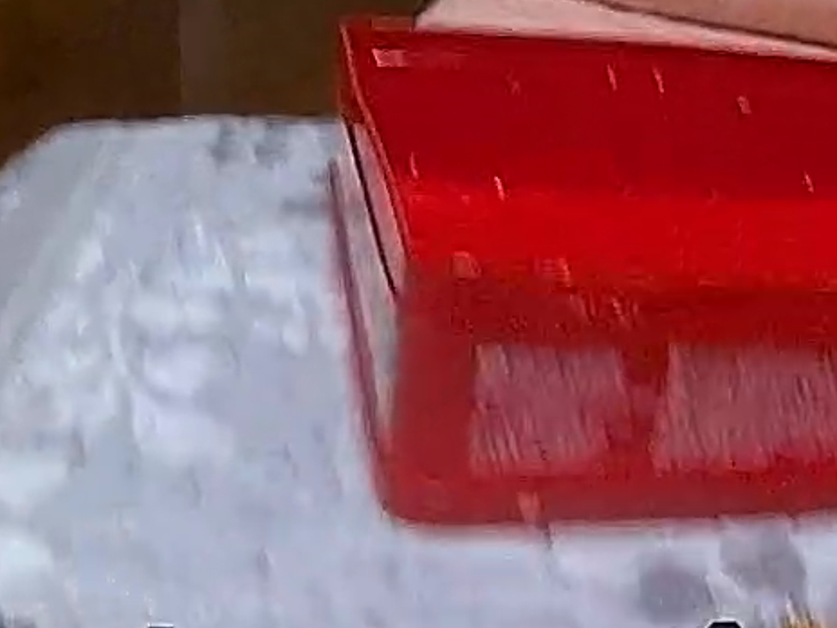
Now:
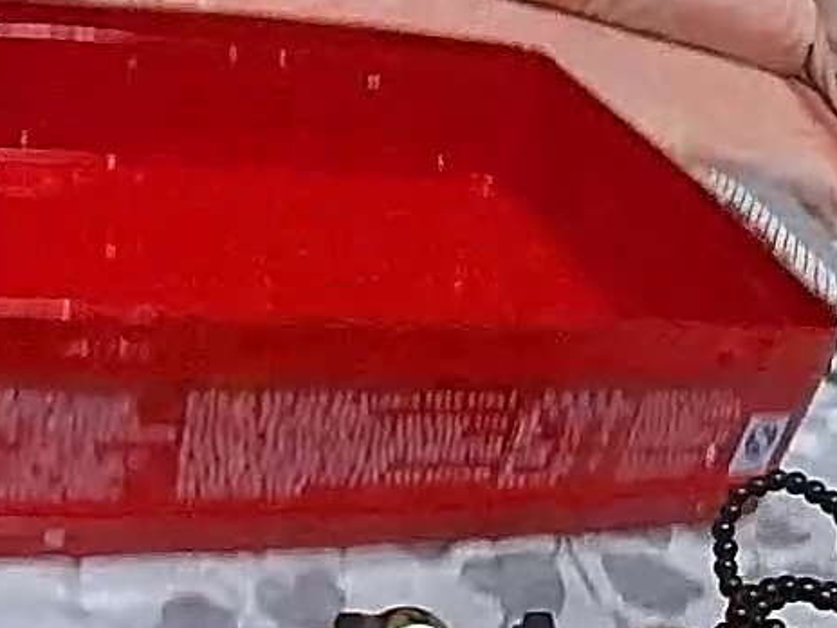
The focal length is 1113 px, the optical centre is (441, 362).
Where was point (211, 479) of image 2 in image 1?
[687, 443]
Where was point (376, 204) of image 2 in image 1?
[754, 223]
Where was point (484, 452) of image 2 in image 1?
out of view
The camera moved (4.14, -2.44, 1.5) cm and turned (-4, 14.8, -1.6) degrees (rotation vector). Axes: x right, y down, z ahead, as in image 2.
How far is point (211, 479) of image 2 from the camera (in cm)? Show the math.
Same point in image 1: (687, 443)
Lens distortion: small
Corrected for the turn = (687, 443) rotated by (4, -14.8, 1.6) degrees = (394, 366)
Parallax in x = 394 − 211 = 183 px
Pixels from centre = 394 − 441 = -47 px
Depth = (focal length × move right − pixels from centre × move ahead) / parallax = (1113 × 4.14 − (-47) × 1.5) / 183 = (4607.82 − (-70.5)) / 183 = 4678.32 / 183 = 25.6 cm
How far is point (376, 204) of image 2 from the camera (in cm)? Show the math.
Same point in image 1: (754, 223)
Lens distortion: too large to triangulate
Depth ≈ 45.4 cm
